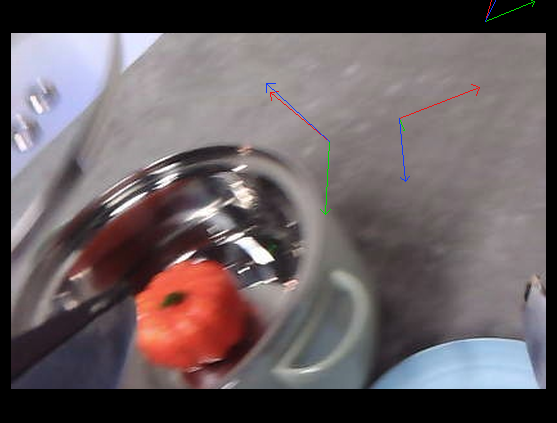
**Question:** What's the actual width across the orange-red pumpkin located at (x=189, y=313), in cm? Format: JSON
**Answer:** {"result_cm": 7.8}

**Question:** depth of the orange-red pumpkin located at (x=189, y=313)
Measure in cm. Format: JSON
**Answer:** {"result_cm": 39.8}

